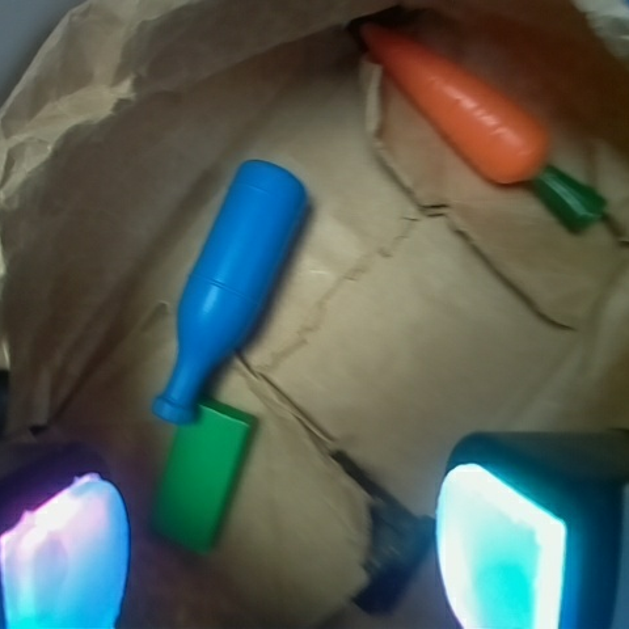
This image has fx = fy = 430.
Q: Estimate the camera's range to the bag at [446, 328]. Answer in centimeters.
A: 19 cm
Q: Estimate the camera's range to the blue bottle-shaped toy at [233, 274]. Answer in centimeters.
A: 17 cm
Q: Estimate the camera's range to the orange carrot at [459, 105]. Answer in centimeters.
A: 17 cm
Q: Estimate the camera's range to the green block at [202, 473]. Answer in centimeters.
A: 18 cm
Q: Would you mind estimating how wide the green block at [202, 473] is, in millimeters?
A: 33 mm
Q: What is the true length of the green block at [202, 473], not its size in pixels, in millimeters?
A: 65 mm
